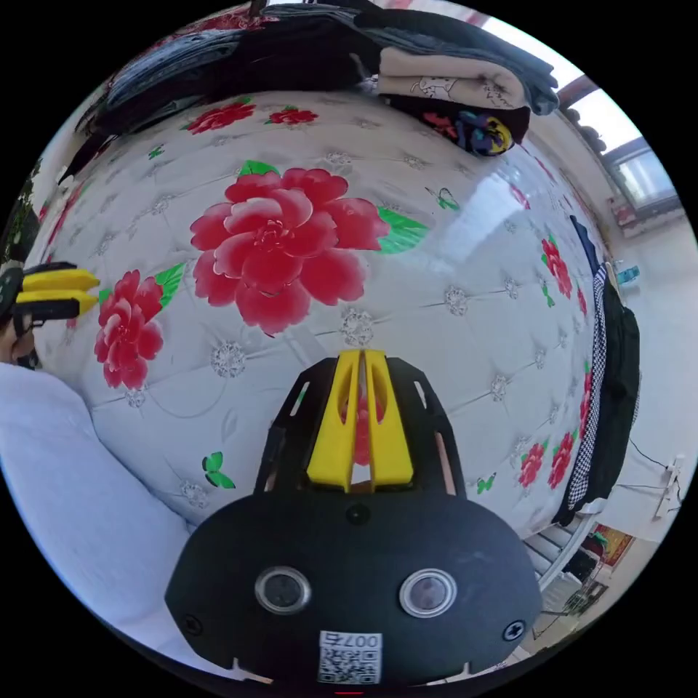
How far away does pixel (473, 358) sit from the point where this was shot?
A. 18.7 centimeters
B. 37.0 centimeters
A
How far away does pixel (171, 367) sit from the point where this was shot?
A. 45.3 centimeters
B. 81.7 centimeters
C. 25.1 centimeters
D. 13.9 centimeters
D
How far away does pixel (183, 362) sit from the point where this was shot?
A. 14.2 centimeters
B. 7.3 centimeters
A
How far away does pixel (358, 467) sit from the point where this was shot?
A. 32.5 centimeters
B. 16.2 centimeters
B
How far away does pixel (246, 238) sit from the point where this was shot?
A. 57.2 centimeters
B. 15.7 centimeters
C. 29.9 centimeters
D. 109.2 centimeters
B
